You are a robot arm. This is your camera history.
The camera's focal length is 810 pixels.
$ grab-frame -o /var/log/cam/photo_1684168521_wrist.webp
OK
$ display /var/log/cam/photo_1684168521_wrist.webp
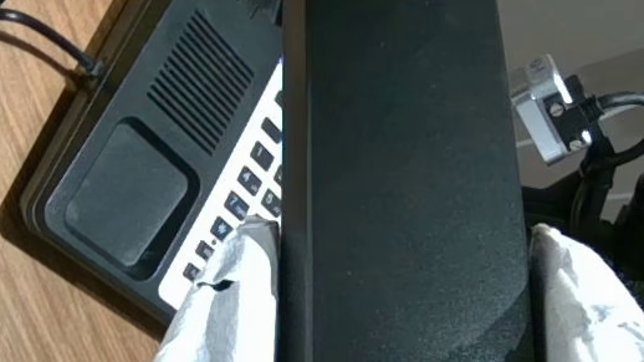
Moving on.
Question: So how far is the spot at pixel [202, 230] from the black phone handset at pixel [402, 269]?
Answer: ~29 centimetres

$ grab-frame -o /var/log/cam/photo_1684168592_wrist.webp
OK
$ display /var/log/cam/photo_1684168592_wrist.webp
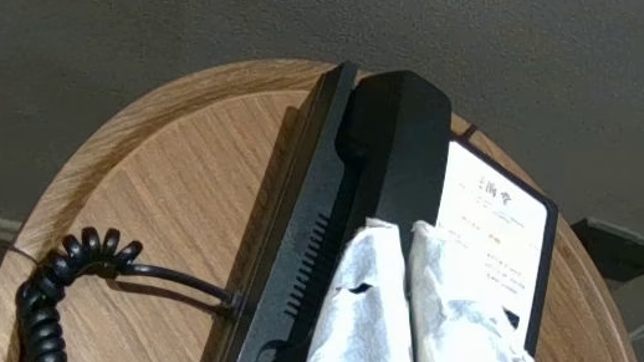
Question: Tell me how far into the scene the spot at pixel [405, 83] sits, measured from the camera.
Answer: The camera is 38 centimetres from the spot at pixel [405, 83].

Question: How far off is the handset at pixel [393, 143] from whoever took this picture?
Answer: The camera is 36 centimetres from the handset at pixel [393, 143].

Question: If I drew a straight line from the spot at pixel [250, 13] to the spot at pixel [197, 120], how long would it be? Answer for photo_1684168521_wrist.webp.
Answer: Around 6 centimetres.

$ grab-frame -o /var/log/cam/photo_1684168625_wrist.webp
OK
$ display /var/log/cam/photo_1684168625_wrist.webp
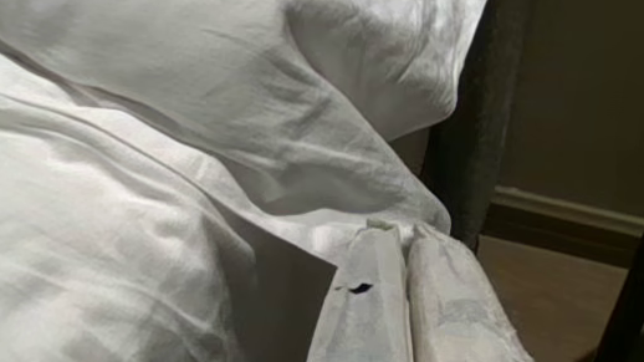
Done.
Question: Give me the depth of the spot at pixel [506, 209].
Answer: The depth is 102 centimetres.

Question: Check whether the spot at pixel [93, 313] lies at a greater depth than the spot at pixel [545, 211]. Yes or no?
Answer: no

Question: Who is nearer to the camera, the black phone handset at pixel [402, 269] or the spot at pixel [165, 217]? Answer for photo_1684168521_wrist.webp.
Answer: It's the black phone handset at pixel [402, 269].

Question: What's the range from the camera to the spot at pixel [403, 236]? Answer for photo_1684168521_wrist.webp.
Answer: 11 centimetres, roughly.

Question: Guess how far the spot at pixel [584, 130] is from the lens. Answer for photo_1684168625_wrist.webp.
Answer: Depth: 95 centimetres.

